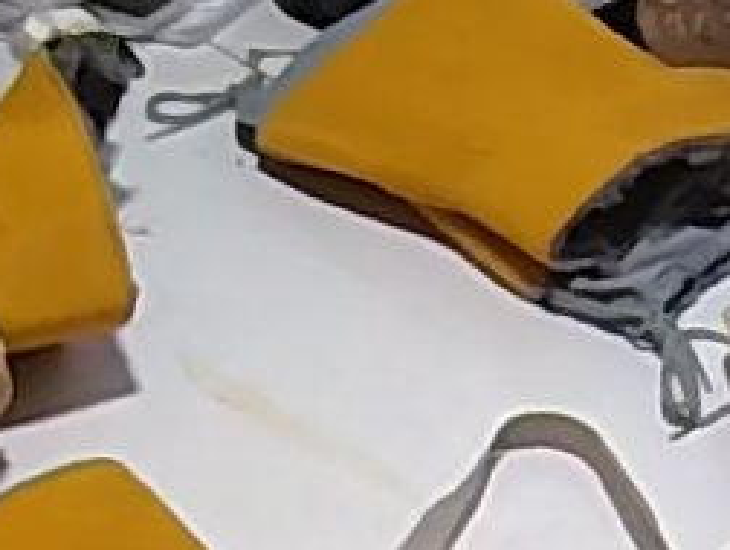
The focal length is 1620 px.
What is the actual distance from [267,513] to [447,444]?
0.366 feet

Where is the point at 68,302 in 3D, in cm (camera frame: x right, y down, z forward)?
(-16.3, 1.4, 91.9)

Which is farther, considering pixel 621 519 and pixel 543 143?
pixel 543 143

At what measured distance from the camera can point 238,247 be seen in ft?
3.678

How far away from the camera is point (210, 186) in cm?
117.6

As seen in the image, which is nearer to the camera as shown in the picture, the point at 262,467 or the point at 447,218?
the point at 262,467

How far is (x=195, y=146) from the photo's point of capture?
121.1 centimetres

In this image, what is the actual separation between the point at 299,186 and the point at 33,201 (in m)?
0.282

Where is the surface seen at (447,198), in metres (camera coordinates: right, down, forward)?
(0.055, -0.051, 1.075)

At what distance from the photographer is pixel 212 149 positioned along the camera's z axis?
1209 mm

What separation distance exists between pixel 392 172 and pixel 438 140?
0.039m

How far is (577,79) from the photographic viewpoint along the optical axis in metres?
1.070

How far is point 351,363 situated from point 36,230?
21.1cm

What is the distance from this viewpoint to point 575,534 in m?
0.878

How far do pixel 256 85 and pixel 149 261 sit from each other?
0.210m

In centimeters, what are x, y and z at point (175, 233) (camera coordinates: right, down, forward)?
(-12.9, -3.0, 113.1)

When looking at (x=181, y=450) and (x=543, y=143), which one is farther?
(x=543, y=143)

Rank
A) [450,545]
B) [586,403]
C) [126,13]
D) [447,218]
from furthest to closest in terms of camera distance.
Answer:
[126,13] > [447,218] > [586,403] > [450,545]

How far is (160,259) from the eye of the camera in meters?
1.110

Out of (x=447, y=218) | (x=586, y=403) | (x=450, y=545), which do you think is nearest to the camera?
(x=450, y=545)

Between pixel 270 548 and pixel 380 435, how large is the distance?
10.8 cm

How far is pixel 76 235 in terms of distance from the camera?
93.5cm

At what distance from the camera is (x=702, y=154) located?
3.431 ft
